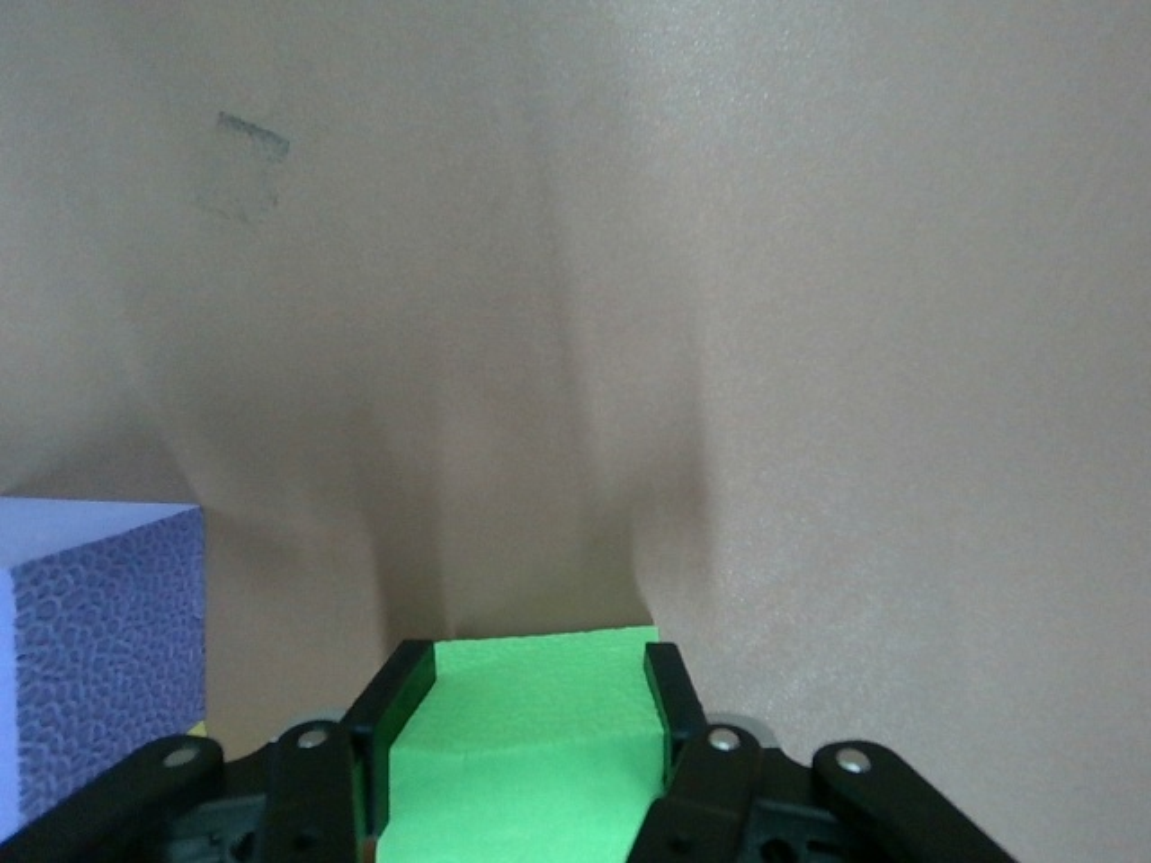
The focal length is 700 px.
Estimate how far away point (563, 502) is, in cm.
18.2
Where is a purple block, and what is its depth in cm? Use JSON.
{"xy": [101, 579], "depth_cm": 15.2}
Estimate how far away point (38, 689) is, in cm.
13.7
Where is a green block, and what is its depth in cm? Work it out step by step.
Position in the image: (529, 756)
Opposite edges: (394, 745), (662, 745)
Apparent size = 662 - 394 = 268 px
Physical size ≈ 4.9 cm
Distance = focal length × physical size / apparent size = 700 × 4.9 / 268 = 12.8 cm
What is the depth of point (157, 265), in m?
0.182
